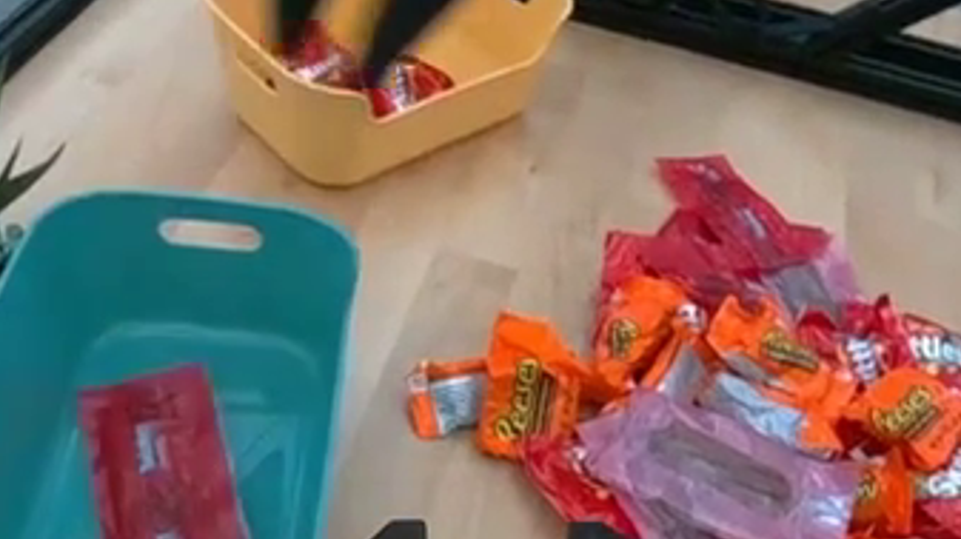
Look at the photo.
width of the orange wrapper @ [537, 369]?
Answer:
Roughly 4.4 centimetres
